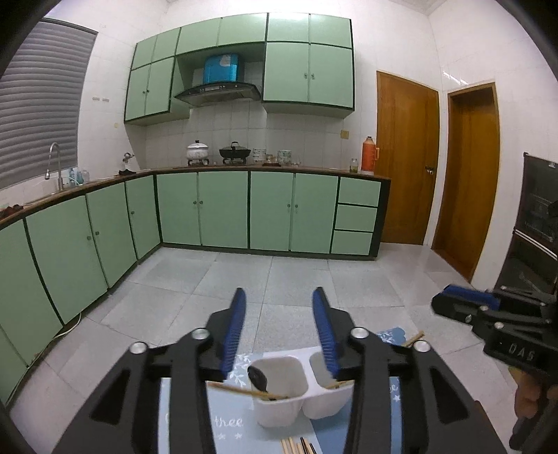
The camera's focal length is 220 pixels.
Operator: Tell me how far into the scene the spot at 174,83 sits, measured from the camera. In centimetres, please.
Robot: 151.9 cm
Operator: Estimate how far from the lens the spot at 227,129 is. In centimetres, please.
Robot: 203.7 cm
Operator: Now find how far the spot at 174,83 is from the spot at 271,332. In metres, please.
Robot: 2.309 m
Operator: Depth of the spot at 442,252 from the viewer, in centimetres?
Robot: 209.5 cm
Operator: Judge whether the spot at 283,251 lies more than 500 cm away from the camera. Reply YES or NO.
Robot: NO
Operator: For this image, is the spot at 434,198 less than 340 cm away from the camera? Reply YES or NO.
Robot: YES
